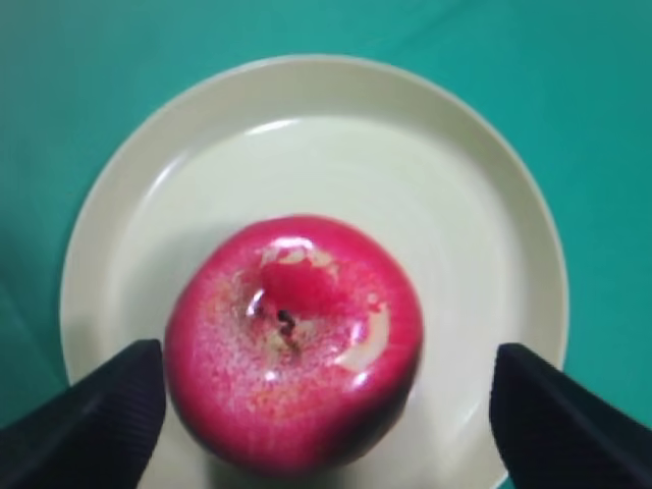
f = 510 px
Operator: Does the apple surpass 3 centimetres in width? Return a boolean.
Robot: true
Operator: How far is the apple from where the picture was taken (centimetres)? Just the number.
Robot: 13.2
